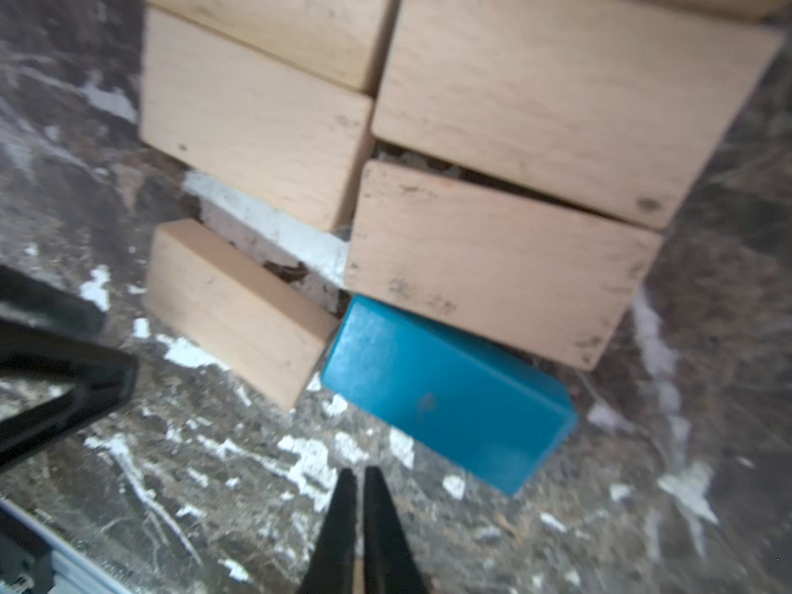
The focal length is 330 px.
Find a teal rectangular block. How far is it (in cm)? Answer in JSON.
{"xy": [446, 395], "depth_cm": 8.3}
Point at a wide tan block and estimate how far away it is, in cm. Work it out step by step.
Pixel: (497, 262)
Endpoints: (353, 229), (631, 303)
Apparent size = √((631 − 353)² + (303 − 229)²) = 288 px
Real size ≈ 6.0 cm
Distance from the camera = focal length × real size ÷ apparent size = 330 × 6.0 ÷ 288 = 6.9 cm
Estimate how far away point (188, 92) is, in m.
0.08
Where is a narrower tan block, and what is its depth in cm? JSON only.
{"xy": [235, 309], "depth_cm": 9.8}
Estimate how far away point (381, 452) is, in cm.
11.8
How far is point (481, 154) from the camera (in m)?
0.07
